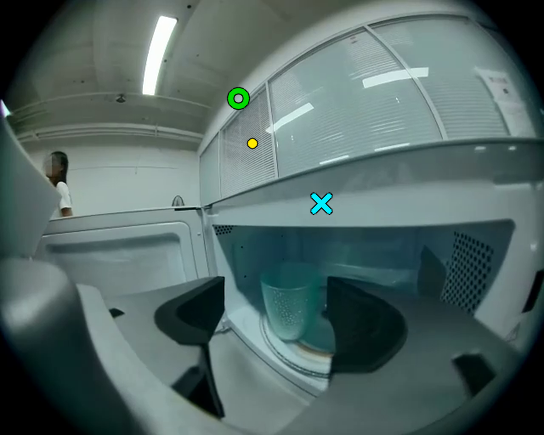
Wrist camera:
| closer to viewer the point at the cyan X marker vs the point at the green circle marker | the point at the cyan X marker |
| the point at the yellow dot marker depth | 120.2 centimeters |
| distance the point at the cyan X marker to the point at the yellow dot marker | 137.2 centimeters |
